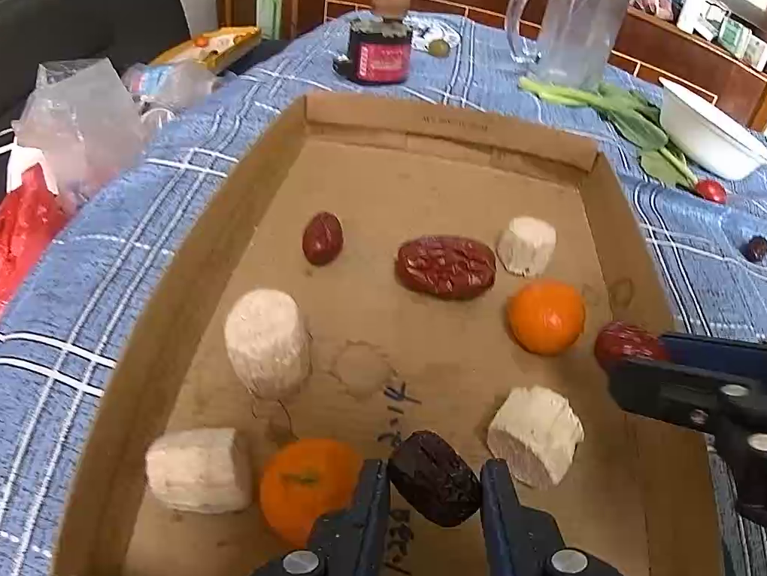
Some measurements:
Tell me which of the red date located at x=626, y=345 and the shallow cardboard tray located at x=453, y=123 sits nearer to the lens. the red date
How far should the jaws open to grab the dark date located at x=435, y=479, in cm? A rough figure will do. 2 cm
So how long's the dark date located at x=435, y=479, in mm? 27 mm
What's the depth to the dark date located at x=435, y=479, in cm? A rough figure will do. 11 cm
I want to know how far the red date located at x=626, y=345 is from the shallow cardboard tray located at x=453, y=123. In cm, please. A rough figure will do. 20 cm
